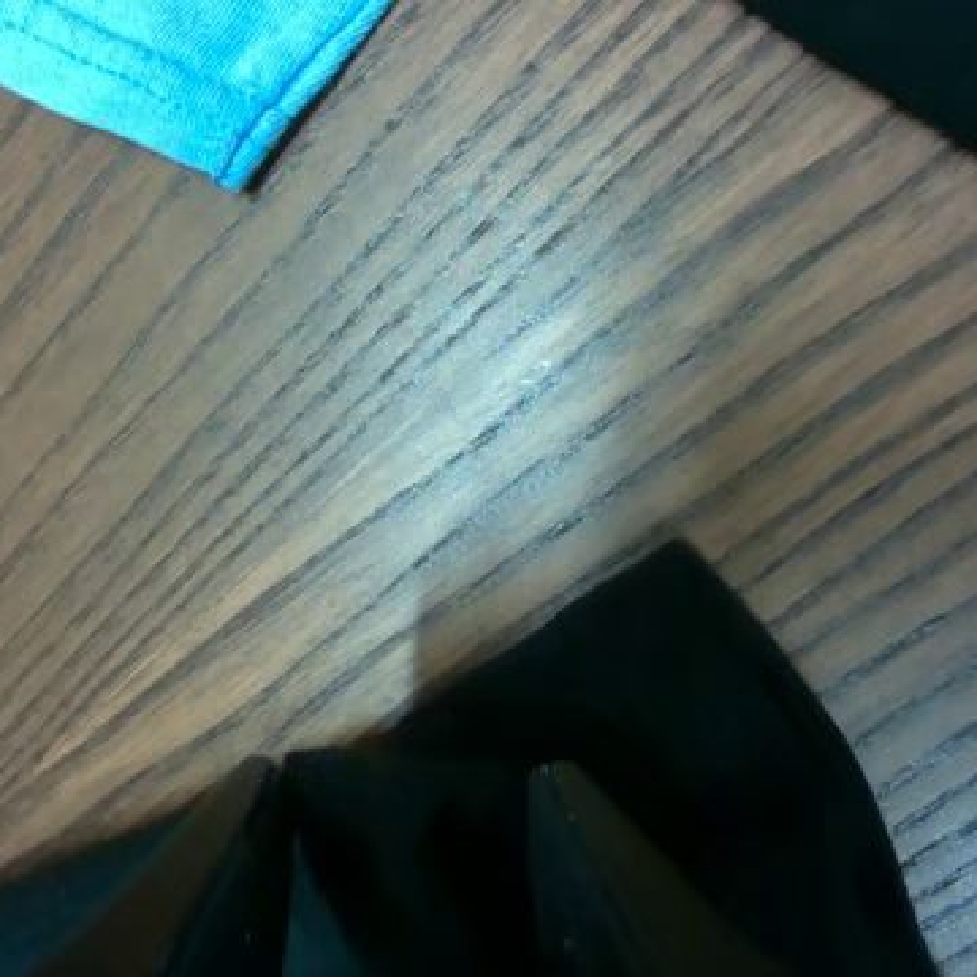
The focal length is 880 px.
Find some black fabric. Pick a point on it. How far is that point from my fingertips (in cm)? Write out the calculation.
Where the fingertips would meet: pixel (402, 808), depth ≈ 9.5 cm
Black fabric: pixel (649, 690), depth ≈ 12.6 cm
Ahead = object depth - fingertip depth = 12.6 - 9.5 = 3.1 cm
Right of the fingertips ≈ 3.5 cm
Down from the fingertips ≈ -0.5 cm
Distance = √(ahead² + right² + down²) = √(3.1² + 3.5² + (-0.5)²) = 4.7 cm
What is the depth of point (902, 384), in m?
0.116
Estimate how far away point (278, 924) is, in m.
0.098
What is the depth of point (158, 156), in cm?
14.1
